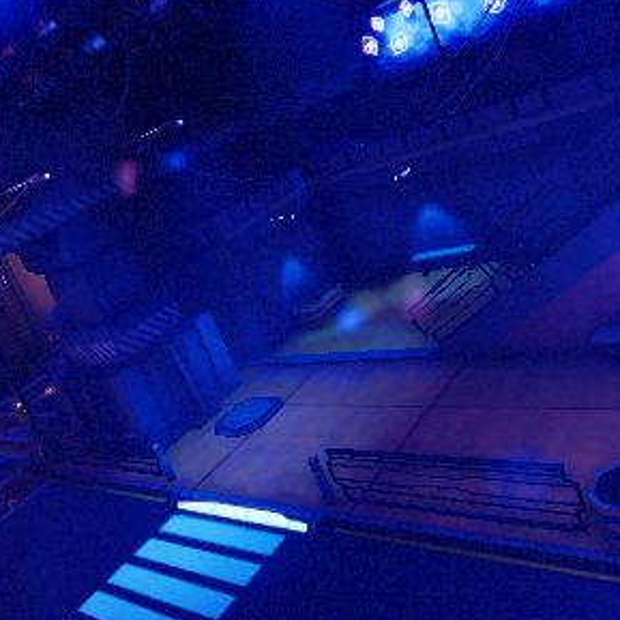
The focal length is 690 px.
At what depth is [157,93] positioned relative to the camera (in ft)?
71.2

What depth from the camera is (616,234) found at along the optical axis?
15068mm

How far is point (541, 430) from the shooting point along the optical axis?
14.8 m

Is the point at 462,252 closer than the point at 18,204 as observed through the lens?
No

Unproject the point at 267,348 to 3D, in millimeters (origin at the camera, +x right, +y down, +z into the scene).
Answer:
(-1591, 1219, 24219)

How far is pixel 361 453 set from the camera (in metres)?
14.0

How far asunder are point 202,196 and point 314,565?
1315cm

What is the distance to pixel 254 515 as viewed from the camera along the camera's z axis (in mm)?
15951

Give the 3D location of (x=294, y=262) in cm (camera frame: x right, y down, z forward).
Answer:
(-66, -190, 2591)

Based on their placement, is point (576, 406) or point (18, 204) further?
point (18, 204)

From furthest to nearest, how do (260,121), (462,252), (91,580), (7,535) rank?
(260,121) → (462,252) → (7,535) → (91,580)

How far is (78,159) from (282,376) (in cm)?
927

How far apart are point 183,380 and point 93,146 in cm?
759

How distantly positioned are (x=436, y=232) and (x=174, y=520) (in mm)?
13620

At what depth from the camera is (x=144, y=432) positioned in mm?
20119

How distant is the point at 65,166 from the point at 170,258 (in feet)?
20.2

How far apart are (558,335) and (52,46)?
13.4 m

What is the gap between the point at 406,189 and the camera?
81.6ft

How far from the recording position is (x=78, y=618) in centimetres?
1511

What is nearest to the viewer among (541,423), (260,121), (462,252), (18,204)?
(541,423)

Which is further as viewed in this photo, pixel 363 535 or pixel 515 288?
pixel 515 288

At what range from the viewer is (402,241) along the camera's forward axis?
26.1m

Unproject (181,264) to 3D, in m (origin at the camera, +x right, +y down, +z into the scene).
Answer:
(-4.59, -1.67, 23.80)
